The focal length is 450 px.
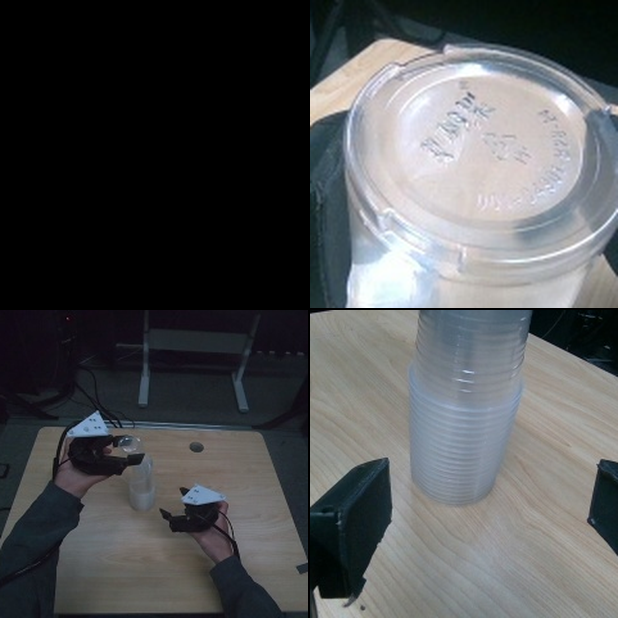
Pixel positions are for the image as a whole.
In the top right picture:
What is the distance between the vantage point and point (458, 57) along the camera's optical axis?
113 millimetres

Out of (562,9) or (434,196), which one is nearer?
(434,196)

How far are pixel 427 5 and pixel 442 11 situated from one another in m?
0.05

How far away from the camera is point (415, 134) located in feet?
0.30

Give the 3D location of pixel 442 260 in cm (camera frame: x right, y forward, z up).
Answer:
(-0.4, 7.7, -1.8)

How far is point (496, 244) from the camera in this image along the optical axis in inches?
3.05

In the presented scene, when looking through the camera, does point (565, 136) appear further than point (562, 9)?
No

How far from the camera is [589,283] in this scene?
1.295 ft

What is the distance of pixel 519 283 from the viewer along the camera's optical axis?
0.261 feet

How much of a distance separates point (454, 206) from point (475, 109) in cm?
2.6

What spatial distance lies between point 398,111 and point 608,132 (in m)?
0.04

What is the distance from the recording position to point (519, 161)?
90mm

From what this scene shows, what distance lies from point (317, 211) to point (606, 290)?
1.197ft

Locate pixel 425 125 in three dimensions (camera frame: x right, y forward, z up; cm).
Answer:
(-0.8, 9.4, 0.6)

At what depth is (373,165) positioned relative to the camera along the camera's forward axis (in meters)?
0.09

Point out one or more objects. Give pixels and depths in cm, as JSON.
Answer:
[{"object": "upturned cup", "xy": [481, 183], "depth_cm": 8.6}]

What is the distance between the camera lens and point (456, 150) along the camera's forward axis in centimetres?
9.1
